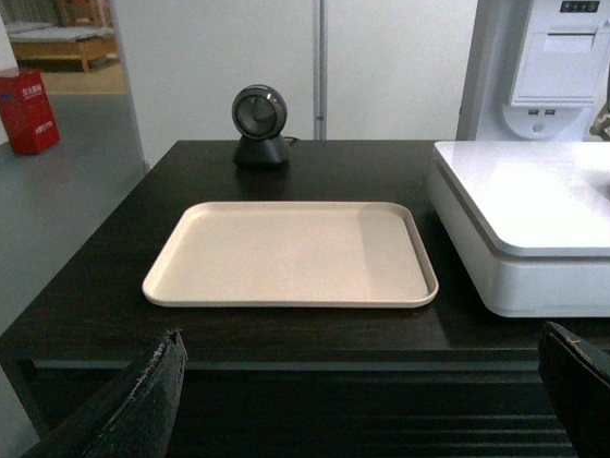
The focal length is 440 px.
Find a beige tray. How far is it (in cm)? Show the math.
Location: (231, 253)
Opposite edges: (159, 254), (426, 254)
Size in the image = 426 − 159 = 267 px
True size ≈ 30.0 cm
Distance = focal length × true size ÷ size in the image = 440 × 30.0 ÷ 267 = 49.4 cm
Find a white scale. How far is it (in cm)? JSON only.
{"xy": [597, 266], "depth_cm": 36.7}
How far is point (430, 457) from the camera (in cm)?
43.3
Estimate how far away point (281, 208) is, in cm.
61.1
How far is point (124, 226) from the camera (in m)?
0.579
